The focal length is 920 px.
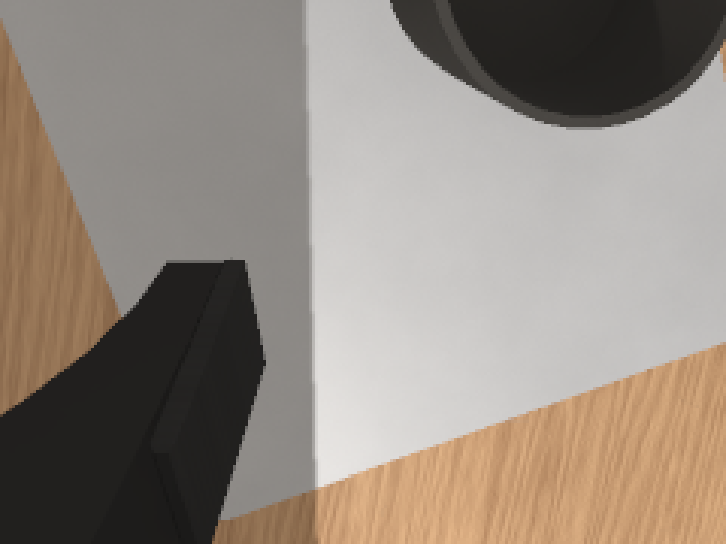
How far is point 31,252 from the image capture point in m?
0.290

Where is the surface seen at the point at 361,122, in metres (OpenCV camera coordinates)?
(0.000, -0.047, 0.287)

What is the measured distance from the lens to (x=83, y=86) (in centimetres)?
27.6

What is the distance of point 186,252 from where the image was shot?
0.295 m

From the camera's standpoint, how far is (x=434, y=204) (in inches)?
11.73

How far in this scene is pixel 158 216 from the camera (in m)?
0.290

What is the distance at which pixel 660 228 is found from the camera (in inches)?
12.18

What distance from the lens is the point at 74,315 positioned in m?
0.297

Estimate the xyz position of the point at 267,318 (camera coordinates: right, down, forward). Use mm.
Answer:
(-29, 14, 304)

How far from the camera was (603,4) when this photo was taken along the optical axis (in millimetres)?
279

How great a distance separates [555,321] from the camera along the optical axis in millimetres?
316
